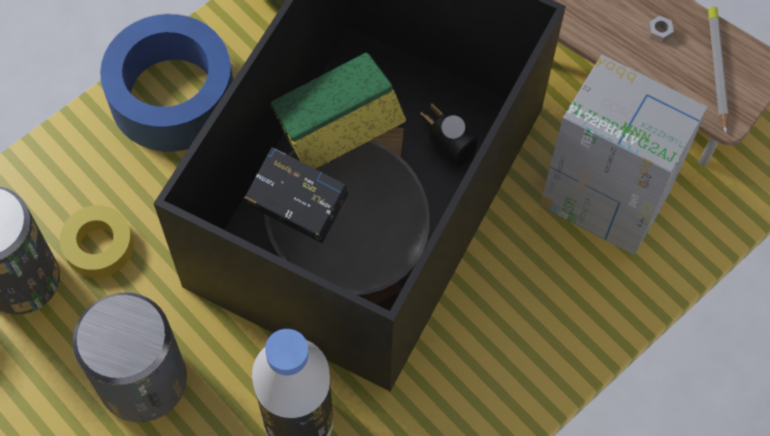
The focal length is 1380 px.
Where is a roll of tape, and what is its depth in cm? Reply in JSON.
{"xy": [153, 50], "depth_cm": 124.3}
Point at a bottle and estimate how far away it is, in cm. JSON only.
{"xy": [293, 387], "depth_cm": 98.3}
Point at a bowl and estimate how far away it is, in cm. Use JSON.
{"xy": [364, 223], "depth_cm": 116.3}
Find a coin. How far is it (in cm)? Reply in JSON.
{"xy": [453, 127], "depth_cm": 119.1}
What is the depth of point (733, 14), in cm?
239.8
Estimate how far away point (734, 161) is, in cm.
122.8
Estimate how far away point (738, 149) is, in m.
1.233
